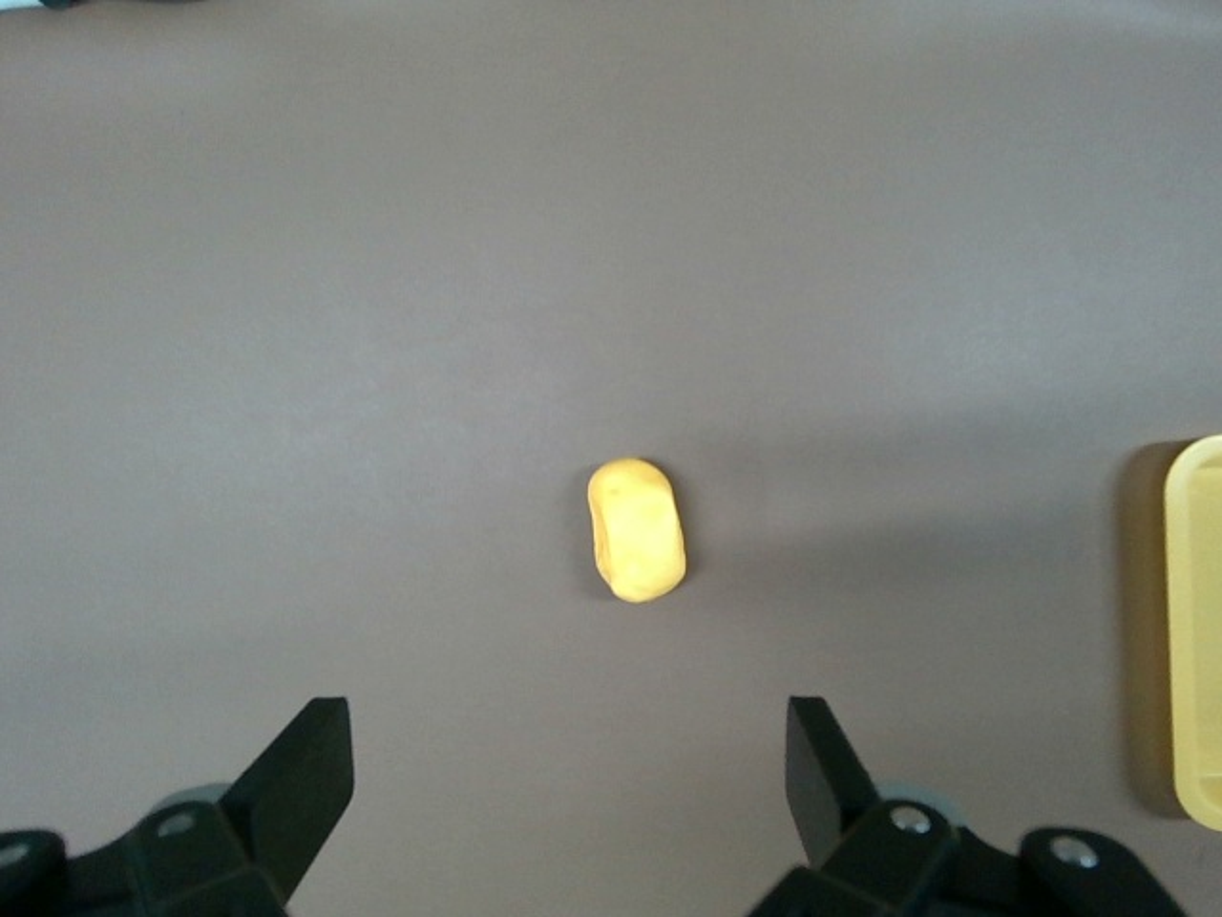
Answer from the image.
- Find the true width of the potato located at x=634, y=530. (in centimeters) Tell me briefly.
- Measured across, the potato located at x=634, y=530 comes to 5 centimeters.
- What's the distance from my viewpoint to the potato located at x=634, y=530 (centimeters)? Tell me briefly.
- From the viewpoint of this photo, the potato located at x=634, y=530 is 43 centimeters away.
